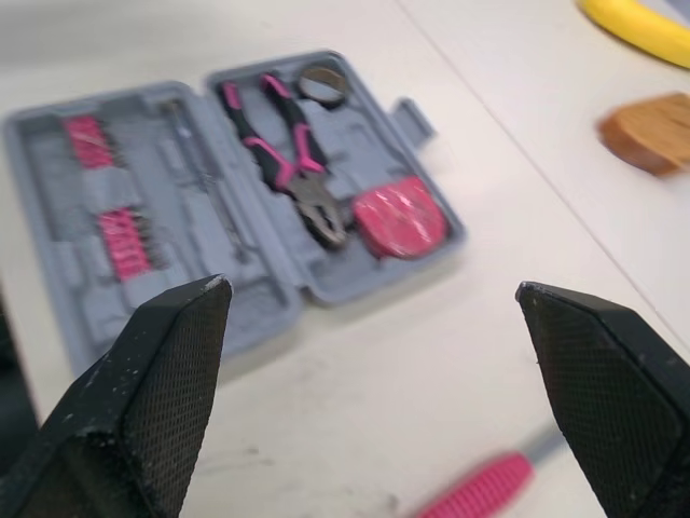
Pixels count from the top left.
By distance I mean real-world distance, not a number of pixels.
How far is point (180, 457) away from point (147, 116)?
Answer:
approx 28.2 cm
Guess how far point (64, 235) is from the lens.
Answer:
The depth is 24.5 cm.
Between point (454, 455) and point (180, 457), what's closest to the camera?
Answer:
Pretty sure it's point (180, 457).
What is the distance between the camera and point (672, 84)?
Answer:
It's 47.8 cm away.
Guess how far point (311, 160) is from the lens.
Answer:
Around 29.5 cm.
Estimate how far from the lens point (147, 116) is.
Answer:
Roughly 29.2 cm.
Distance, point (454, 455) to point (311, 160)?
Answer:
21.0 cm or so.
Work out how far point (185, 340) is from the camera's viewpoint.
Answer:
That's 7.4 cm.
